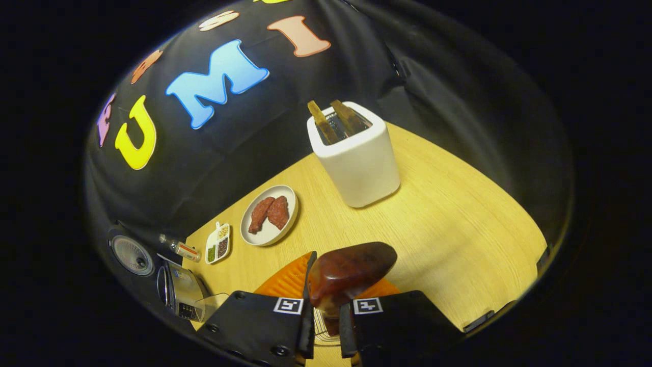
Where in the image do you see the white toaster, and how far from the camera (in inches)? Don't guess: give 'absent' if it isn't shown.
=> (356, 157), 8.6in
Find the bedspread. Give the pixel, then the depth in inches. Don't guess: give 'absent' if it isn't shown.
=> absent
